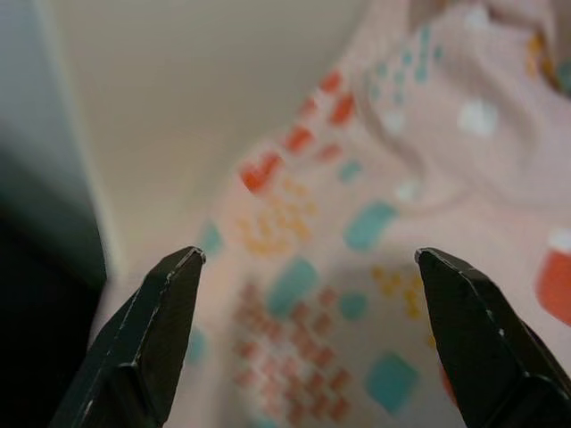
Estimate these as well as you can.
The camera depth at the patterned fabric at 375,267 is 14 centimetres.
The distance between the lens and pixel 437,272 is 10 centimetres.
From the viewpoint of this photo, pixel 553,131 is 16 centimetres away.
